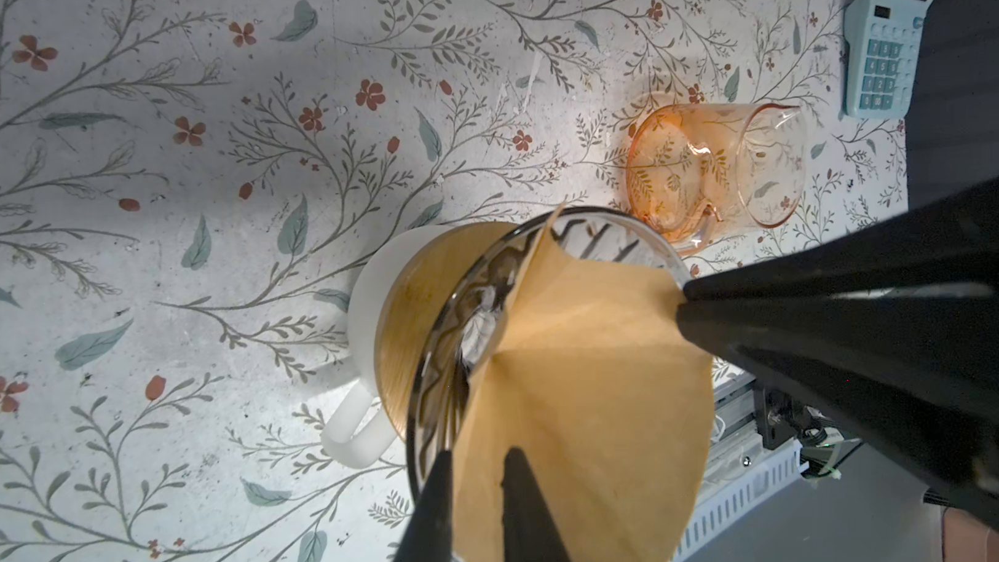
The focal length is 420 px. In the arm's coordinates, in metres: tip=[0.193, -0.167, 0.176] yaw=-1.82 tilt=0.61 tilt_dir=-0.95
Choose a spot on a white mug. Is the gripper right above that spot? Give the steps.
White mug: pixel (364, 303)
Going straight down, the gripper lands at: (445, 440)
Error right in the image ≈ 0.001 m
Error up in the image ≈ 0.017 m
Image right, in the arm's axes = (cos(yaw), sin(yaw)) = (cos(-1.82), sin(-1.82)) = (-0.247, -0.969)
Image up, in the arm's axes = (-sin(yaw), cos(yaw)) = (0.969, -0.247)
Move = error right × image right + error up × image up = 0.001 × (-0.247, -0.969) + 0.017 × (0.969, -0.247) = (0.016, -0.005) m
Goal = tip + move = (0.193, -0.167) + (0.016, -0.005) = (0.209, -0.172) m
Distance to move = √(0.016² + (-0.005)²) = 0.017 m
Lined up (within 0.02 m)? 0.017 < 0.02, so yes
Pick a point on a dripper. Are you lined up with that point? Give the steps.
Dripper: pixel (457, 310)
Going straight down, the gripper lands at: (445, 440)
Error right in the image ≈ 0.002 m
Error up in the image ≈ 0.033 m
Image right, in the arm's axes = (cos(yaw), sin(yaw)) = (cos(-1.82), sin(-1.82)) = (-0.247, -0.969)
Image up, in the arm's axes = (-sin(yaw), cos(yaw)) = (0.969, -0.247)
Move = error right × image right + error up × image up = 0.002 × (-0.247, -0.969) + 0.033 × (0.969, -0.247) = (0.031, -0.010) m
Goal = tip + move = (0.193, -0.167) + (0.031, -0.010) = (0.224, -0.177) m
Distance to move = √(0.031² + (-0.010)²) = 0.033 m
Lined up (within 0.02 m)? 0.033 ≥ 0.02, so no
